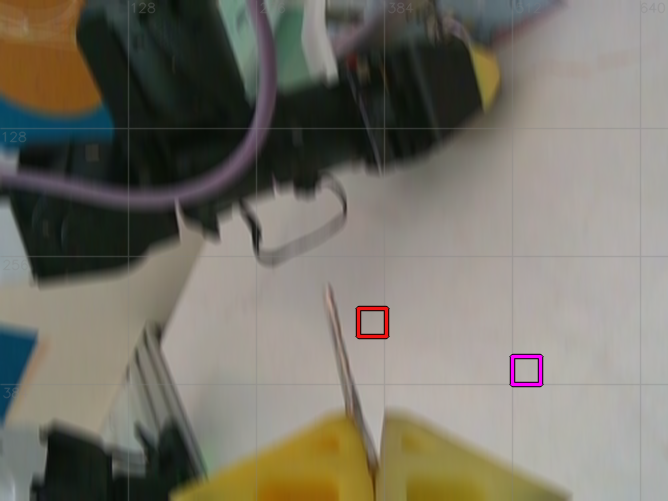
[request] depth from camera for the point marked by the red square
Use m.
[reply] about 0.370 metres
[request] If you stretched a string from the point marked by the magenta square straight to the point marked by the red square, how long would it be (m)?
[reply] about 0.131 metres
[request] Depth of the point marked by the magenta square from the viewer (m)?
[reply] about 0.260 metres
